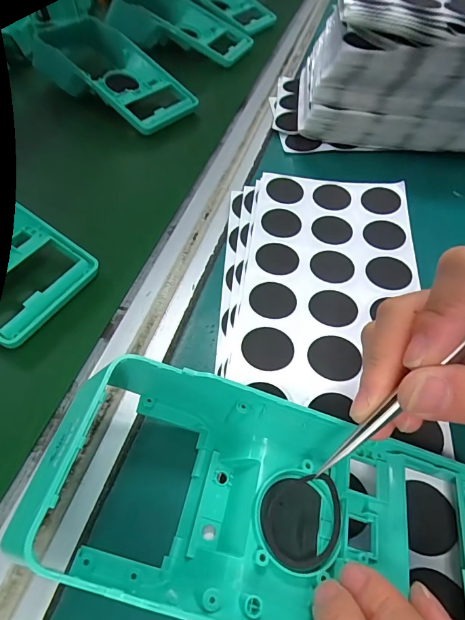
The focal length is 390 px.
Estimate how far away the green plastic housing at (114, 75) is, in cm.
41.1
